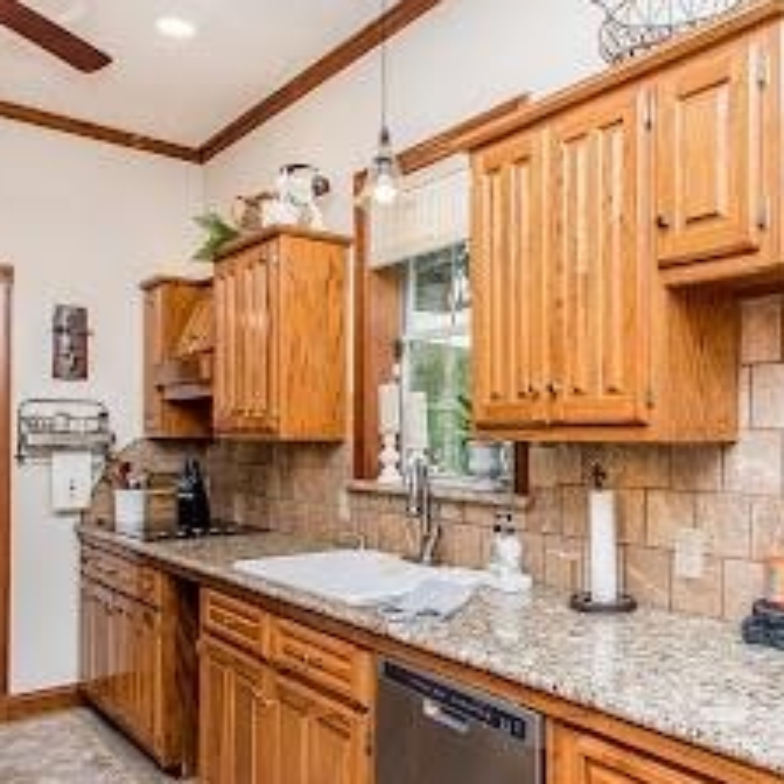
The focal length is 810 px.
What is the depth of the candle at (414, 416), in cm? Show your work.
Edge pixels: (416, 390), (415, 450)
Physical size ≈ 24.8 cm
Size in the image = √((416 - 415)² + (450 - 390)²) = 60 px
Distance from the camera = focal length · physical size / size in the image = 810 · 24.8 / 60 = 334.8 cm
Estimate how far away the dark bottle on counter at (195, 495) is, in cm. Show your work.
Edge pixels: (191, 457), (194, 535)
Physical size ≈ 39.5 cm
Size in the image = √((194 - 191)² + (535 - 457)²) = 78 px
Distance from the camera = focal length · physical size / size in the image = 810 · 39.5 / 78 = 410.2 cm
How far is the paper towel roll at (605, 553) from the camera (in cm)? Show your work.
Edge pixels: (605, 488), (604, 604)
Physical size ≈ 31.8 cm
Size in the image = √((605 - 604)² + (604 - 488)²) = 116 px
Distance from the camera = focal length · physical size / size in the image = 810 · 31.8 / 116 = 222.1 cm
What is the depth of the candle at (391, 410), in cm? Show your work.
Edge pixels: (390, 381), (390, 434)
Physical size ≈ 22.0 cm
Size in the image = 434 - 381 = 53 px
Distance from the camera = focal length · physical size / size in the image = 810 · 22.0 / 53 = 336.2 cm
